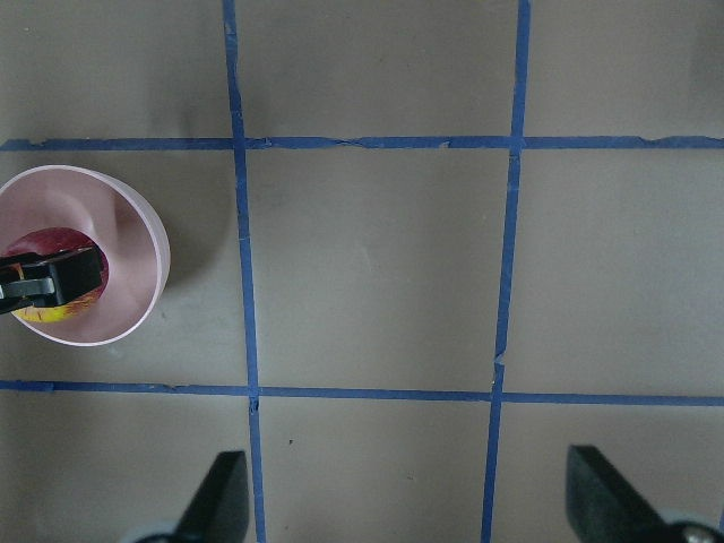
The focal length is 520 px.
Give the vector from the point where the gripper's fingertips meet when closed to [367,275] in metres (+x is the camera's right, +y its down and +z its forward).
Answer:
(-0.012, -0.053, 0.318)

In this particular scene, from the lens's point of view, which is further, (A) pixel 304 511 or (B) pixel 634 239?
(A) pixel 304 511

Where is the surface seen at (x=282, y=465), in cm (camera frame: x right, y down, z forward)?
(-8.9, 20.3, 53.8)

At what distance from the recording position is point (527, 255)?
465mm

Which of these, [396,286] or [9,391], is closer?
[396,286]

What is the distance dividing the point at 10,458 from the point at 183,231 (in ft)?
1.080

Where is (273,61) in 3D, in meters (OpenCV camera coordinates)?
(-0.079, -0.171, 0.434)

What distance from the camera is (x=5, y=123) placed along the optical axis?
0.461 metres

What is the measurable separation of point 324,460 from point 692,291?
385 millimetres

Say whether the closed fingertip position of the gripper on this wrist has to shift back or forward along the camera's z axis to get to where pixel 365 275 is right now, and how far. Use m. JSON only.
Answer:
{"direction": "forward", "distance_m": 0.319}

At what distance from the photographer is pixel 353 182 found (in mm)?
456

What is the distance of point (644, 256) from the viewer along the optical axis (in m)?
0.460

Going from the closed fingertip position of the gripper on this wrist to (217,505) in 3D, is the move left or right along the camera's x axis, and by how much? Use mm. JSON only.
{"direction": "left", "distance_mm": 45}

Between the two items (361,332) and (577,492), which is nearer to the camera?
(577,492)

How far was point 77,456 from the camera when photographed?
21.63 inches

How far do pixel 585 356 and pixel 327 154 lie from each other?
301 mm

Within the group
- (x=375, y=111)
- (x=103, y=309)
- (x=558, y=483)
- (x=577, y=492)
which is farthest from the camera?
(x=558, y=483)

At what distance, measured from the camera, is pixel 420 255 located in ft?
1.544

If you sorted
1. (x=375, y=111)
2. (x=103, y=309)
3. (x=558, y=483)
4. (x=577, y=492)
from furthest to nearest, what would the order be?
(x=558, y=483), (x=103, y=309), (x=375, y=111), (x=577, y=492)

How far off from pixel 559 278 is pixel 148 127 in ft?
1.267

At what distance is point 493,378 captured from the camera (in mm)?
499

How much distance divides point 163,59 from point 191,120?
2.10 inches

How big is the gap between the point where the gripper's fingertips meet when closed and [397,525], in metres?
0.444

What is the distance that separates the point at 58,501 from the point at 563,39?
67.8 centimetres

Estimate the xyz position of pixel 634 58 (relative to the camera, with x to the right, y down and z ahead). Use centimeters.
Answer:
(21.3, -16.9, 41.8)

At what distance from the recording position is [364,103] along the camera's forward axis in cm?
43.9

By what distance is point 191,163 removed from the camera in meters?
0.460
